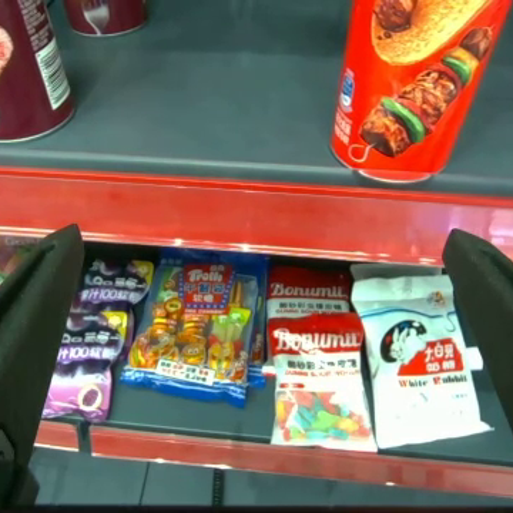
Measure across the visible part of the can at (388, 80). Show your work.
Physical span ≈ 6.0 cm
Edges: (342, 73), (473, 95)
Apparent span = √((473 − 342)² + (95 − 73)²) = 133 px
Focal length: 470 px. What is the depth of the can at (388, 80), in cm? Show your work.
Distance from the camera = focal length × physical span ÷ apparent span = 470 × 6.0 ÷ 133 = 21.2 cm
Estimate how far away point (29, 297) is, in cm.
10.1
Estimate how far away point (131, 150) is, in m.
0.265
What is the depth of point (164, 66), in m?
0.337
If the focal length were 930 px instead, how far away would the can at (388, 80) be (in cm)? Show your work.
Distance from the camera = focal length × physical span ÷ apparent span = 930 × 6.0 ÷ 133 = 42.0 cm
